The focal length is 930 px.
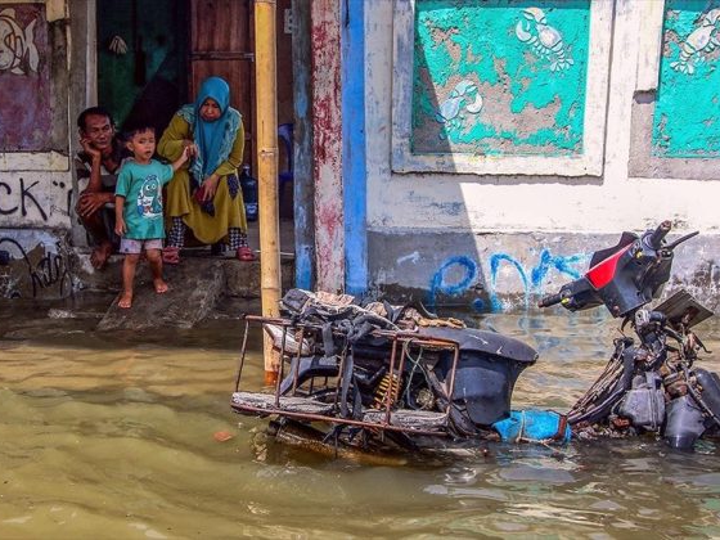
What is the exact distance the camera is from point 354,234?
23.8ft

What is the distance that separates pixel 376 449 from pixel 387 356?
0.44 m

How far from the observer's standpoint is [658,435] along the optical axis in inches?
176

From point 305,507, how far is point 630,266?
1.89 m

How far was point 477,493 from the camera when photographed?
3965mm

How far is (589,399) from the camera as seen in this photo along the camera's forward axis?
4.55 meters

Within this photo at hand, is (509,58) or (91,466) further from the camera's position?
(509,58)

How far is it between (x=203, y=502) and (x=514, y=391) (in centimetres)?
232

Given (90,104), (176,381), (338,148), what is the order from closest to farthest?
1. (176,381)
2. (338,148)
3. (90,104)

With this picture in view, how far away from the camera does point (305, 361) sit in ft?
14.5

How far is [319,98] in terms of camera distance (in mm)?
6693

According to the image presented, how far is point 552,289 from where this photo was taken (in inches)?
308

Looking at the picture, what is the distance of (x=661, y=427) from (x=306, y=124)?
3549 millimetres

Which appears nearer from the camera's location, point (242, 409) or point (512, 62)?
point (242, 409)

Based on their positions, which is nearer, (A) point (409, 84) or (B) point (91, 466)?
(B) point (91, 466)

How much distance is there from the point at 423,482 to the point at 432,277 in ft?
13.0

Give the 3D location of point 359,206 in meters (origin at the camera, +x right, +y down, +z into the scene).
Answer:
(0.00, -0.50, 7.32)

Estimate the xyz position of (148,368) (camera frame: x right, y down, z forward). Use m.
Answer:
(-1.34, 0.62, 5.93)

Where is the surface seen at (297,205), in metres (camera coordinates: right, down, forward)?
(-0.47, -0.49, 7.03)

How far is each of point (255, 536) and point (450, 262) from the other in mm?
4651

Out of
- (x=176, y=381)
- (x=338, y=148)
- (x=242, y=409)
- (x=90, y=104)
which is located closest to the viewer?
(x=242, y=409)

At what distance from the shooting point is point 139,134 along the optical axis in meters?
7.25

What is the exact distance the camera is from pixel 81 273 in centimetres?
799
